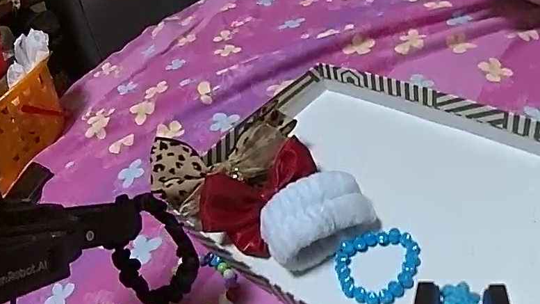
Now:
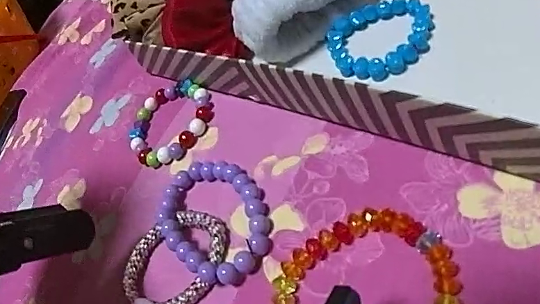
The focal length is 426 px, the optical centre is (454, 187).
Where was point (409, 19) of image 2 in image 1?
[401, 253]
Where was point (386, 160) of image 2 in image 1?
out of view
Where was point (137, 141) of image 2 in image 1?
hidden
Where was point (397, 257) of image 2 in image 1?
out of view
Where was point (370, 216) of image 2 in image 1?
out of view
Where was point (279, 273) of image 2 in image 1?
out of view
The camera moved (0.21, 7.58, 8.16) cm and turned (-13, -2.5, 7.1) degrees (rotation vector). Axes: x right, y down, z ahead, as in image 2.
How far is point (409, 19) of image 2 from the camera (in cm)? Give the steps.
Same point in image 1: (401, 253)
Lens distortion: too large to triangulate
Estimated depth ~ 23.3 cm
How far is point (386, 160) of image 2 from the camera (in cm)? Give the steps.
Same point in image 1: out of view, so can't triangulate
Estimated depth ~ 18.6 cm
